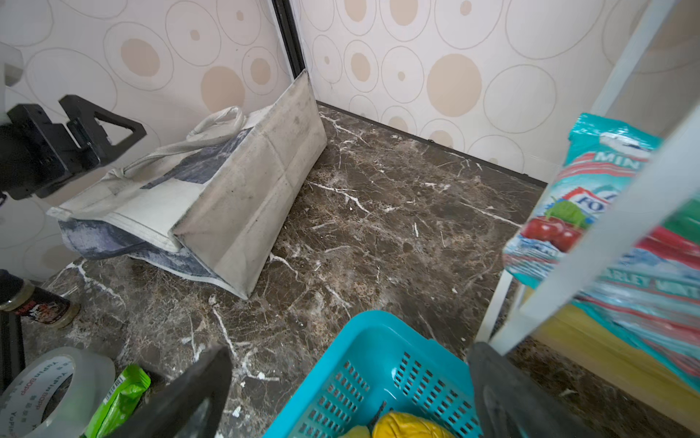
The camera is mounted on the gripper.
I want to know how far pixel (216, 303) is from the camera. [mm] 366 mm
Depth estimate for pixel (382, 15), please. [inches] 18.2 in
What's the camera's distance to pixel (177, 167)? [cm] 40.7 cm
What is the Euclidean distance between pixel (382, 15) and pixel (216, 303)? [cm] 55.5 cm
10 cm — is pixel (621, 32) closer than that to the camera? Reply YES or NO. NO
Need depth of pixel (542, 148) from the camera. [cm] 41.4 cm
